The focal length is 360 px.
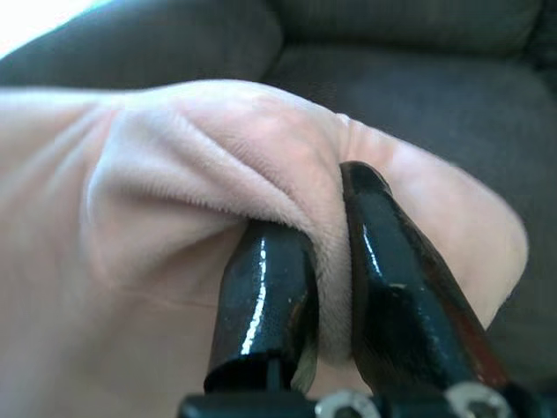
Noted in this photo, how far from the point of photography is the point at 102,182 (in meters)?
0.08

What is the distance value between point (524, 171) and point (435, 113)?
5.29 inches

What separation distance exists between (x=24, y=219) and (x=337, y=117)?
9.9 centimetres

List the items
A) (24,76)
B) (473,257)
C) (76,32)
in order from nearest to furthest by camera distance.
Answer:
(473,257) → (24,76) → (76,32)

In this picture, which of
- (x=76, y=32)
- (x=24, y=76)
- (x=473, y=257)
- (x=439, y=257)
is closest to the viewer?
(x=439, y=257)

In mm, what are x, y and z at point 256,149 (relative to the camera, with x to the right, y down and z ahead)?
(-4, -12, 69)

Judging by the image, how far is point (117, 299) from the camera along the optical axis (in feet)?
0.26

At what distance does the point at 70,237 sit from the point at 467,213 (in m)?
0.10

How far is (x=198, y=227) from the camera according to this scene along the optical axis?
0.07 meters

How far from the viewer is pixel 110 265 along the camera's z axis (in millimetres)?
76

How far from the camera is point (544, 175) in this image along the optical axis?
42.4 centimetres

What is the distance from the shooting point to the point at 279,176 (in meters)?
0.07

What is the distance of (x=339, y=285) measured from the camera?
6.2 cm

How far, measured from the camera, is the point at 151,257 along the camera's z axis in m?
0.07

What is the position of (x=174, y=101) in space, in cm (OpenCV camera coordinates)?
(-2.3, -2.4, 7.8)

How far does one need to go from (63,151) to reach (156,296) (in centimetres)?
5.7

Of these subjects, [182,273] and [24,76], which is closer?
[182,273]

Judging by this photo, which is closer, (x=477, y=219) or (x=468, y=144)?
(x=477, y=219)

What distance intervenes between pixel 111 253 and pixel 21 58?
1.438 feet

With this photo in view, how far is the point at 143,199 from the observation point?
0.07 meters

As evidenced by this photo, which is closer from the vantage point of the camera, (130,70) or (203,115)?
(203,115)

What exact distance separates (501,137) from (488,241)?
45.0cm

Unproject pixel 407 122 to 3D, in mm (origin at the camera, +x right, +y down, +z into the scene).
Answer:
(175, -118, 477)
